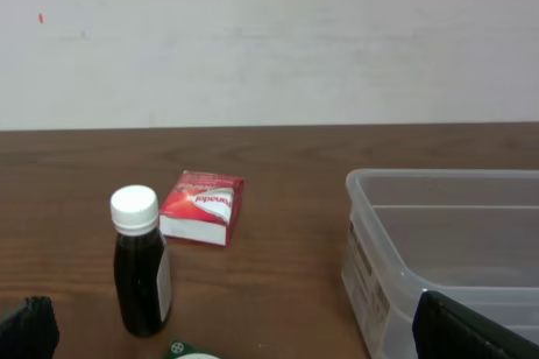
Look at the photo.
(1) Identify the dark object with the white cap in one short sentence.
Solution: It is a small dark bottle with a pale label on its side.
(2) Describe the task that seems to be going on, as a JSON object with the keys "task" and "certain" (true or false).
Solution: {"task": "picking up items from the table and putting them in the clear plastic container", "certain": false}
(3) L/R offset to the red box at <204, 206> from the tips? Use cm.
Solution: left: 2.2
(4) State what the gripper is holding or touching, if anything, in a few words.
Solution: Nothing that can be seen
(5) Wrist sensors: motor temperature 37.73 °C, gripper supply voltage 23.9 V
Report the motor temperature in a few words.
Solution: 37.73 °C
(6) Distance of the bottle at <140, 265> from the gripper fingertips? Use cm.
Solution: 16.6
